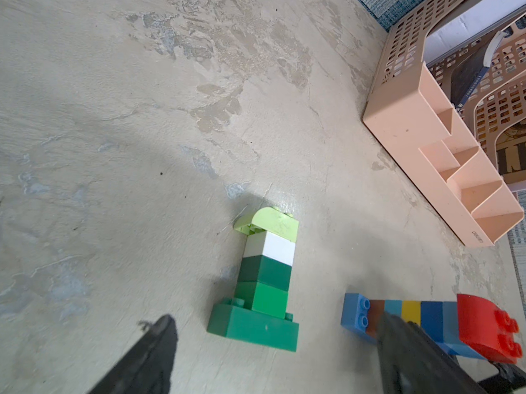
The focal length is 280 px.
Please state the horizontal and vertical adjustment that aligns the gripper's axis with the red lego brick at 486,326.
right 14.8 cm; down 9.9 cm
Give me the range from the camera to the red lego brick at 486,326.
20.3 cm
